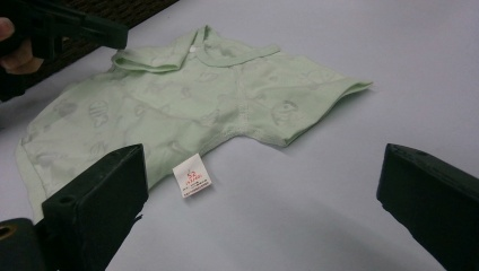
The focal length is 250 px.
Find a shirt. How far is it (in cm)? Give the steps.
Location: (186, 106)
Edges: (16, 156), (316, 63)
Apparent span = √((316 - 16)² + (156 - 63)²) = 314 px
Real span ≈ 29.2 cm
Depth = focal length × real span / apparent span = 250 × 29.2 / 314 = 23.2 cm
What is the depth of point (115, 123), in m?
0.216
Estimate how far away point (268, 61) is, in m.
0.238
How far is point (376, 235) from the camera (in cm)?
11.6
